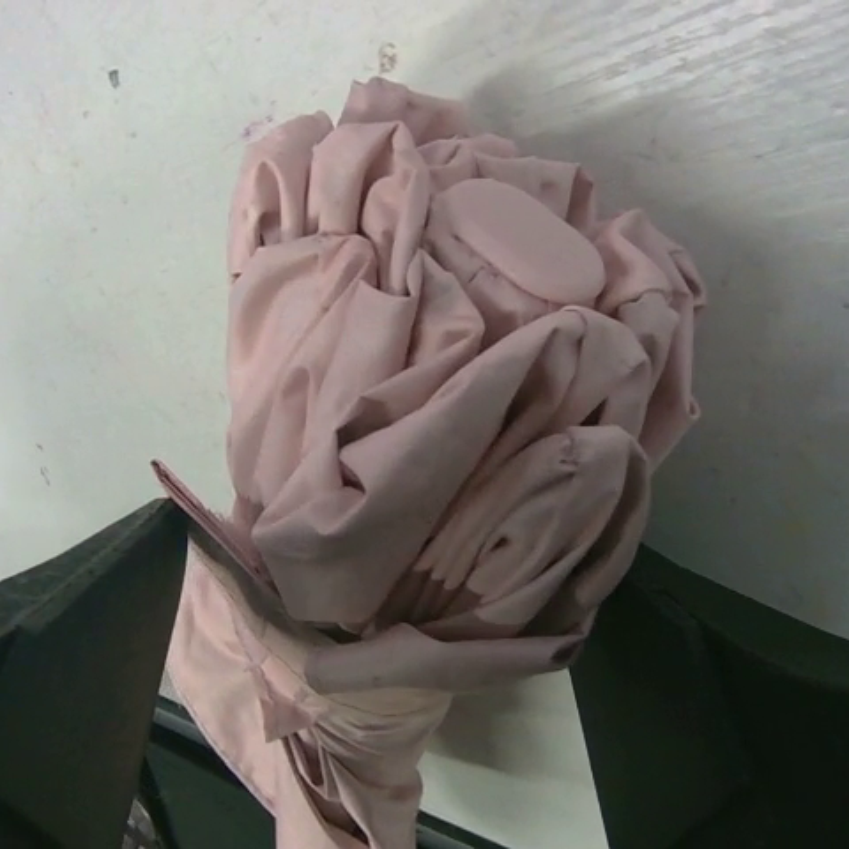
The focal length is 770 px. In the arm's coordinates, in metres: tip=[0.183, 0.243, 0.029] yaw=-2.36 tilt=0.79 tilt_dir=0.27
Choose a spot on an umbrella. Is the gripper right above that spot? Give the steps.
Umbrella: pixel (464, 319)
Going straight down, the gripper lands at: (367, 517)
Offset right in the image ~ 0.034 m
Offset up in the image ~ 0.057 m
Image right, in the arm's axes = (cos(yaw), sin(yaw)) = (cos(-2.36), sin(-2.36)) = (-0.710, -0.704)
Image up, in the arm's axes = (-sin(yaw), cos(yaw)) = (0.704, -0.710)
Move = offset right * image right + offset up * image up = 0.034 * (-0.710, -0.704) + 0.057 * (0.704, -0.710) = (0.016, -0.064) m
Target = tip + move = (0.183, 0.243) + (0.016, -0.064) = (0.199, 0.179) m
Length of the move = sqrt(0.016**2 + (-0.064)**2) = 0.066 m
Lined up (within 0.02 m)? 0.066 >= 0.02, so no
